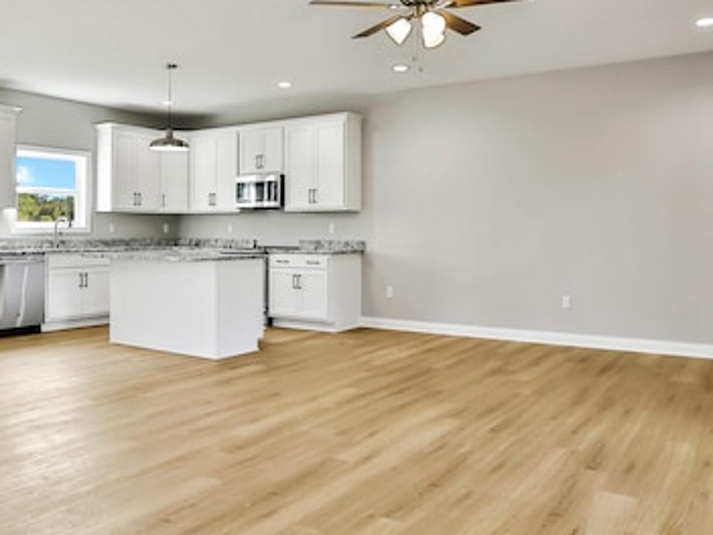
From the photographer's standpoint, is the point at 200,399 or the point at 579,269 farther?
the point at 579,269

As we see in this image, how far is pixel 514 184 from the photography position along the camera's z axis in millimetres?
6398

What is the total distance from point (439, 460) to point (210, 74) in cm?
465

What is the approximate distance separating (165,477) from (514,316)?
14.1 feet

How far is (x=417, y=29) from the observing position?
4866 mm

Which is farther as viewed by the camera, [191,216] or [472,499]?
[191,216]

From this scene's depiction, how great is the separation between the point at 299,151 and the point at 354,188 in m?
0.83

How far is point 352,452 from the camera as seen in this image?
10.8 feet

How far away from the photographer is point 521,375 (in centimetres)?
496

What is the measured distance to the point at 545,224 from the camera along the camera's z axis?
6246mm

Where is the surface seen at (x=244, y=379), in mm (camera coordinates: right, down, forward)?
(-827, 820, 4827)

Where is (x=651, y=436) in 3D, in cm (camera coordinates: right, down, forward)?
(160, 91, 352)

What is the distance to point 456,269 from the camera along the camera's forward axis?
682 centimetres

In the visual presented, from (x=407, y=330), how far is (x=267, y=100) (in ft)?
10.5

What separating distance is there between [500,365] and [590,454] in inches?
82.2

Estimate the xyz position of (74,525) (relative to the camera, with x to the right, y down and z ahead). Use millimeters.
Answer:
(-1065, 968, 2500)

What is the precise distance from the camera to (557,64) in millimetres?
5853

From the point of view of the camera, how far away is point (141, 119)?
869cm

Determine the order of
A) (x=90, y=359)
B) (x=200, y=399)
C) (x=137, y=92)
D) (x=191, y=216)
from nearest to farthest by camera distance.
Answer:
(x=200, y=399) → (x=90, y=359) → (x=137, y=92) → (x=191, y=216)

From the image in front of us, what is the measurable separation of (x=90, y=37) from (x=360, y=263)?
3741 millimetres

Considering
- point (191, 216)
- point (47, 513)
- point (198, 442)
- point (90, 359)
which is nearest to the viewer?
point (47, 513)

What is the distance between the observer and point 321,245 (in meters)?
7.76

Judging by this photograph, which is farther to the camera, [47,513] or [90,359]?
[90,359]
